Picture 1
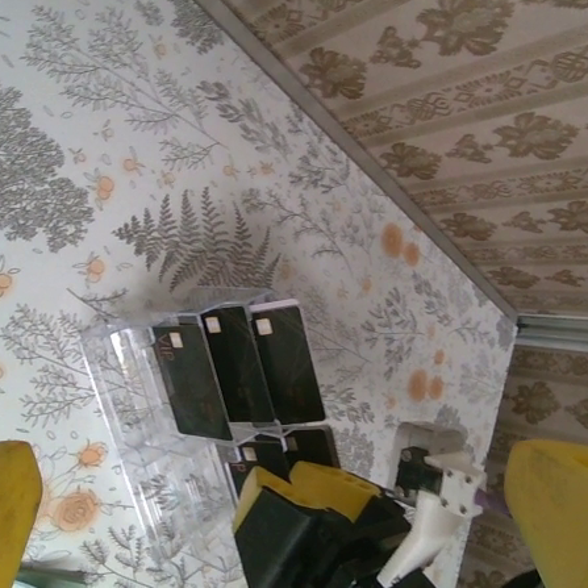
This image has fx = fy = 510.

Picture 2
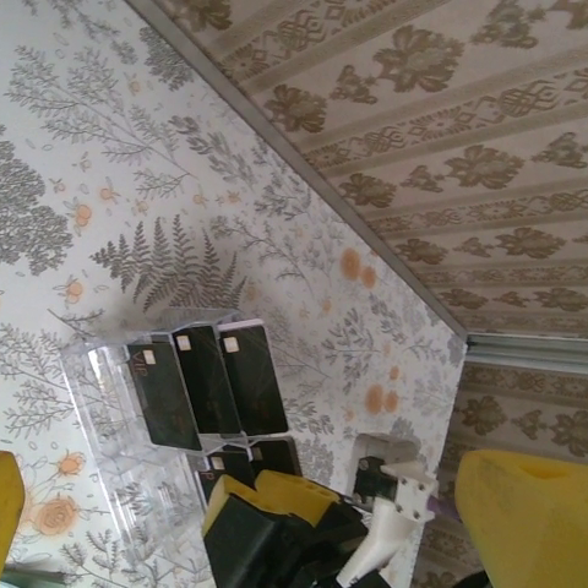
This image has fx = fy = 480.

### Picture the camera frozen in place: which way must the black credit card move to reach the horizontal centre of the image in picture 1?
right

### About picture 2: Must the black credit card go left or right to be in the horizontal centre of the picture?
right

